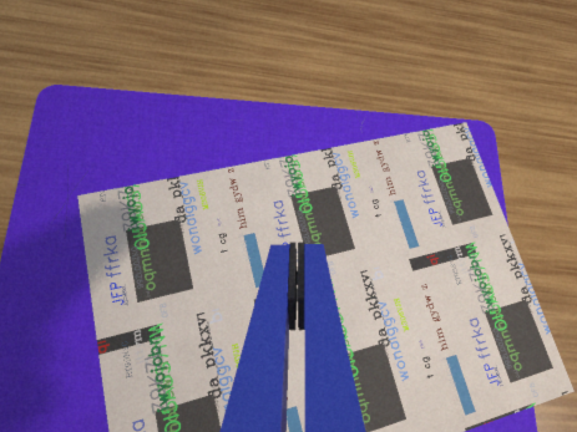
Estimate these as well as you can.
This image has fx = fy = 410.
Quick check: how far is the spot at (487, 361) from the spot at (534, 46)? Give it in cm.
approx 27.9 centimetres
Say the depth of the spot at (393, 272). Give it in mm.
Around 286 millimetres.
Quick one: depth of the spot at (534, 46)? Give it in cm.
The depth is 35.8 centimetres.
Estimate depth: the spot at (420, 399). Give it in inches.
10.5 inches, roughly.
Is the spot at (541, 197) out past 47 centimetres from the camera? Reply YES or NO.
NO
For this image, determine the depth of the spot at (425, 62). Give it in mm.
I'd say 339 millimetres.
